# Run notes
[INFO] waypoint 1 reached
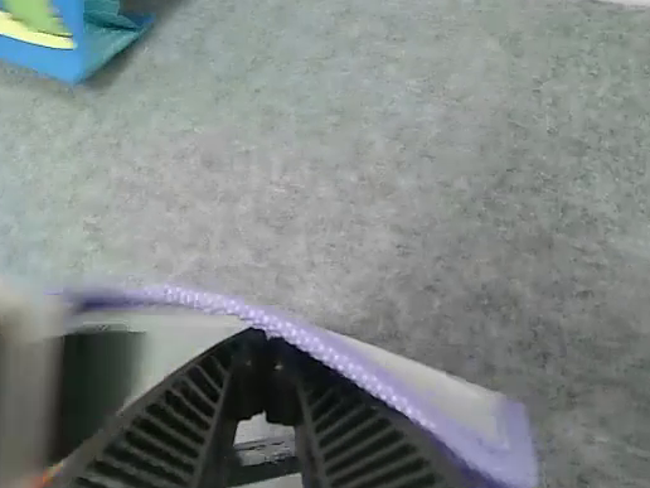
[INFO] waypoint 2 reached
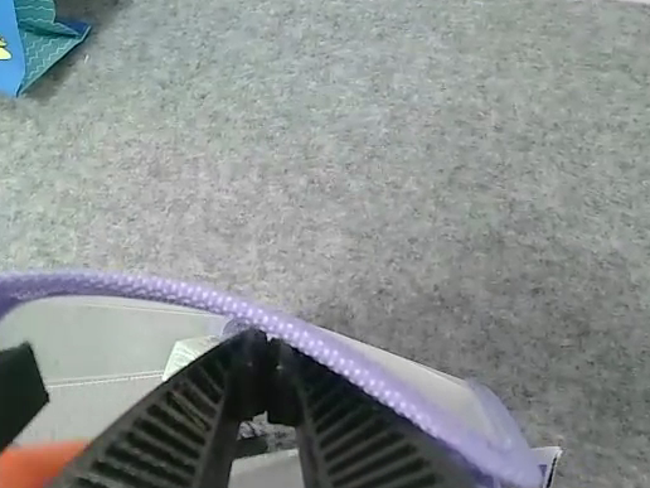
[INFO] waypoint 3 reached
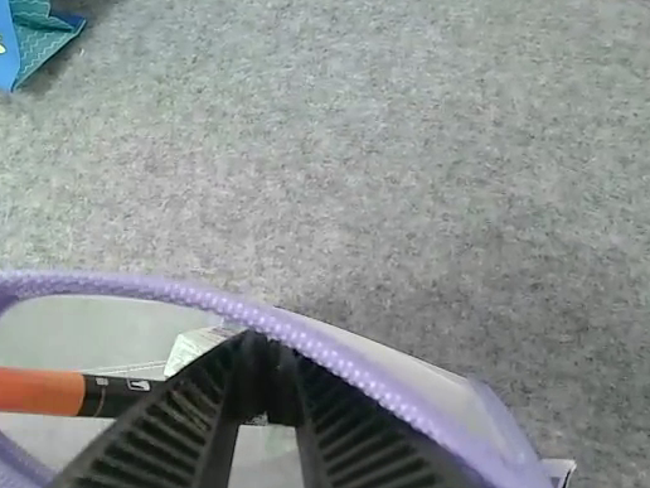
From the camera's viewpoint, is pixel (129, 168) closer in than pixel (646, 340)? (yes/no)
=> No.
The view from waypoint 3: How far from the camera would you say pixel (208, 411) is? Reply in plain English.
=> About 10.1 cm from the camera.
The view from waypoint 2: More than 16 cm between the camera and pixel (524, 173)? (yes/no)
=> Yes.
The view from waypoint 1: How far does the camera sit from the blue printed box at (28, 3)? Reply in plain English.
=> Its depth is about 43.4 cm.
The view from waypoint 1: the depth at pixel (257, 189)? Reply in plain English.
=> 37.3 cm or so.
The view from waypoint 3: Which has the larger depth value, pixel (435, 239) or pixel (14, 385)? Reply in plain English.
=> Looks like pixel (435, 239).
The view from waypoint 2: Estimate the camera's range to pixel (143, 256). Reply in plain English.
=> It's 35.7 cm away.
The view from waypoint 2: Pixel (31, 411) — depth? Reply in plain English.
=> About 14.4 cm from the camera.
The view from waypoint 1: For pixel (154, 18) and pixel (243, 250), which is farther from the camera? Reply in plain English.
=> Pixel (154, 18), by depth.
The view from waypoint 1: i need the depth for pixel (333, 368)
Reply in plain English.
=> Looks like 10.9 cm.
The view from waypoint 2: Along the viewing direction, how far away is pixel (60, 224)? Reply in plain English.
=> Close to 38.4 cm.
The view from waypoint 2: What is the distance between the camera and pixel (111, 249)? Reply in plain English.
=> Estimated at 36.5 cm.
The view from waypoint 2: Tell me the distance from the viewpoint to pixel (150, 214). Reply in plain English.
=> Looks like 36.9 cm.
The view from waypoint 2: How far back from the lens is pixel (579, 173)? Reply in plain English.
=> Pixel (579, 173) sits about 31.3 cm away.
